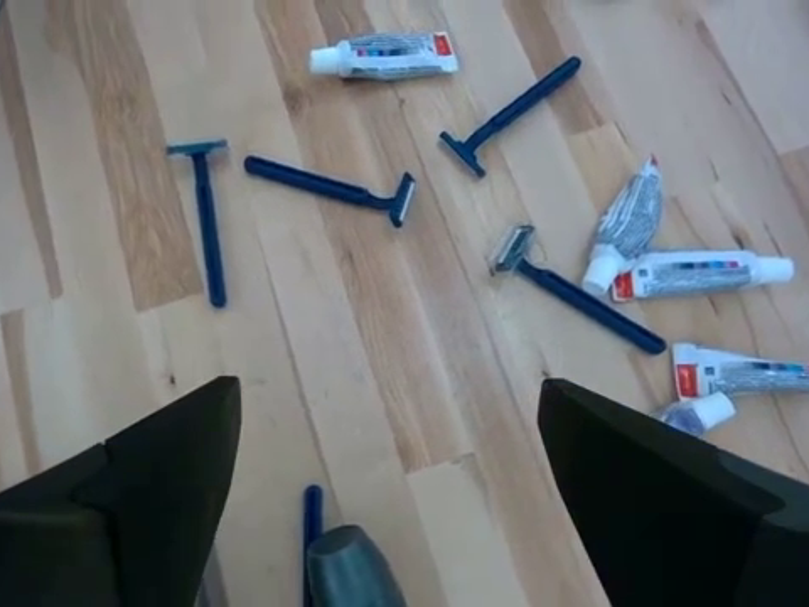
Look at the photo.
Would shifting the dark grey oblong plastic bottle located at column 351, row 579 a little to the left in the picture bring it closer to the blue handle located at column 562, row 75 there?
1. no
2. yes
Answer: 1
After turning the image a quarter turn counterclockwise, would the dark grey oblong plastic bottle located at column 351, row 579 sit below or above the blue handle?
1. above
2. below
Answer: 2
